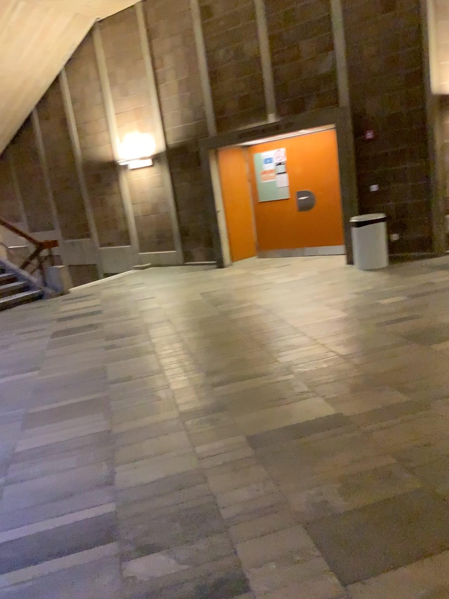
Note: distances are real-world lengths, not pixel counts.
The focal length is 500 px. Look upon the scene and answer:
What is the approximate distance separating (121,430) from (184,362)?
112cm

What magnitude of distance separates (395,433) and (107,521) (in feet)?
4.99

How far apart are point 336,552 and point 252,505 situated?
46 centimetres

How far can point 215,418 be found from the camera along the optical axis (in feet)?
10.3

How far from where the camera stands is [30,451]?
3062mm

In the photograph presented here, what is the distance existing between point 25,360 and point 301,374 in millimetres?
2857

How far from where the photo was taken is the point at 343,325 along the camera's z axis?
15.0ft

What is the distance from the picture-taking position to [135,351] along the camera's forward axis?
468 cm

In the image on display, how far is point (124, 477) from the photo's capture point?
8.58ft

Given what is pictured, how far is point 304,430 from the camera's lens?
2.83 m

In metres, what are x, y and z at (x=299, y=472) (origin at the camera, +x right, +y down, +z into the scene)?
(0.37, 0.88, 2.43)

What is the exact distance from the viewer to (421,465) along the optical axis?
2336 millimetres

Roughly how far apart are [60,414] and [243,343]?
1659mm

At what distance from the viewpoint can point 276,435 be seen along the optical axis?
2826 millimetres

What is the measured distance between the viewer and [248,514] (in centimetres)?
218

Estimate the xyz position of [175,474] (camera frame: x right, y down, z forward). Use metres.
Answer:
(-0.25, 0.94, 2.57)

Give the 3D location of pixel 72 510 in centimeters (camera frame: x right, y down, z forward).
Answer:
(-73, 105, 240)

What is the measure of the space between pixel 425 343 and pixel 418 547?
2192 millimetres
